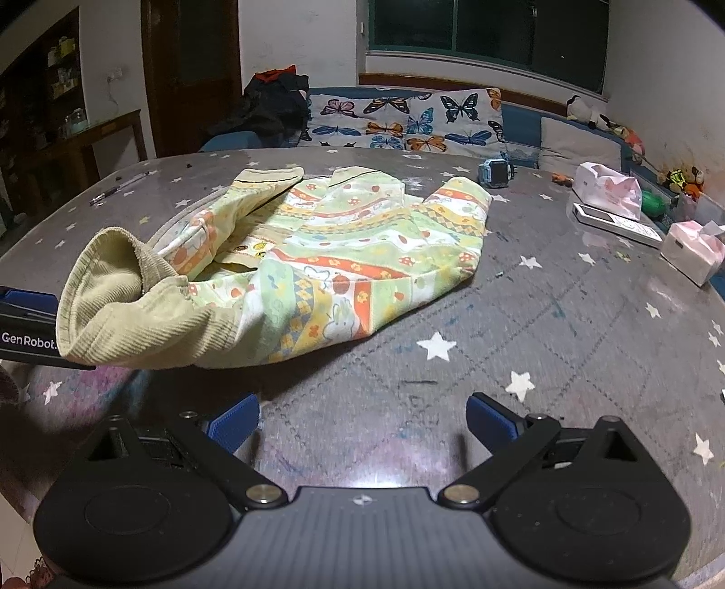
The actual distance between pixel [185, 217] and pixel [354, 231] is close to 231 mm.
In the comparison between pixel [354, 231] and pixel [185, 217], the closer to the camera is pixel [354, 231].
Looking at pixel [545, 188] and pixel [325, 50], the camera sits closer to pixel [545, 188].
The distance from pixel [223, 398] to pixel [230, 203] is 173 mm.
From the viewpoint of this photo, pixel [223, 398] is 183 mm away.
The camera is separated from pixel [230, 203] by 270 mm.
The Euclidean distance from pixel [224, 238] to pixel [545, 188] measures 502 mm.
